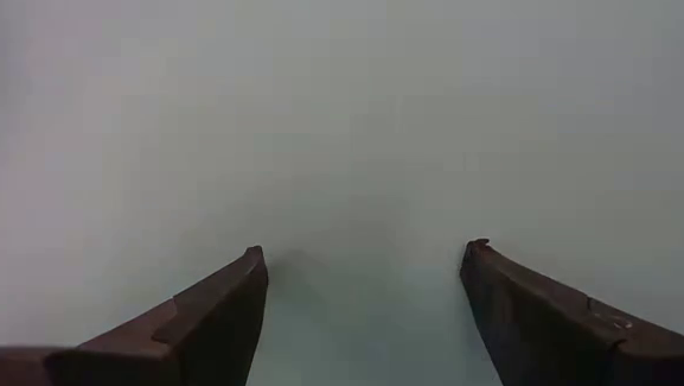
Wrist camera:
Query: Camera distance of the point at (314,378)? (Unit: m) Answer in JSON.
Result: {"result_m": 0.103}
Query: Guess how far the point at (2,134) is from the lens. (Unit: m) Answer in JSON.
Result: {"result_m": 0.117}
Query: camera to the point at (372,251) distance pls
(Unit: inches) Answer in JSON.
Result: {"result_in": 4.2}
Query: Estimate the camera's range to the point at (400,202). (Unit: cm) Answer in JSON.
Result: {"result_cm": 10.7}
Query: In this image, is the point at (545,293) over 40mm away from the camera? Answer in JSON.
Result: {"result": true}
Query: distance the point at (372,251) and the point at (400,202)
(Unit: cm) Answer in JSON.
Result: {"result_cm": 1.5}
